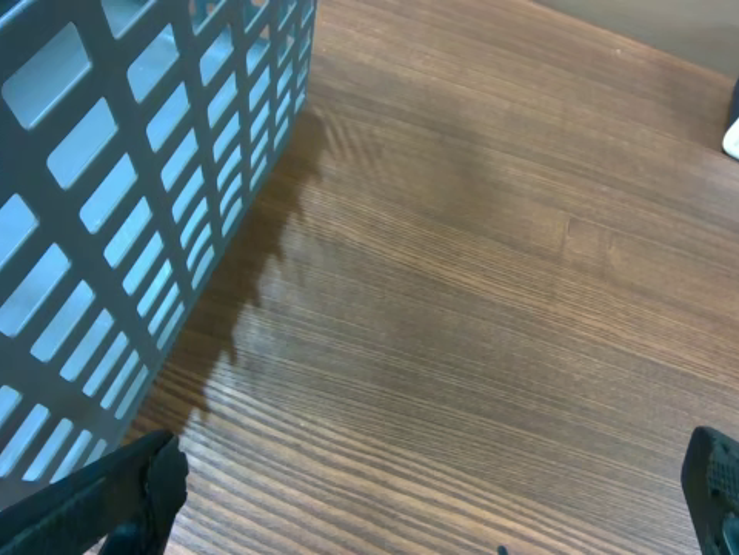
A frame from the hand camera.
Operator: Is the grey basket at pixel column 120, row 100 rightward of where the gripper currently is?
Robot: no
Operator: How much more forward travel do the fingers need to be level with the grey basket?
Robot: 7.8 cm
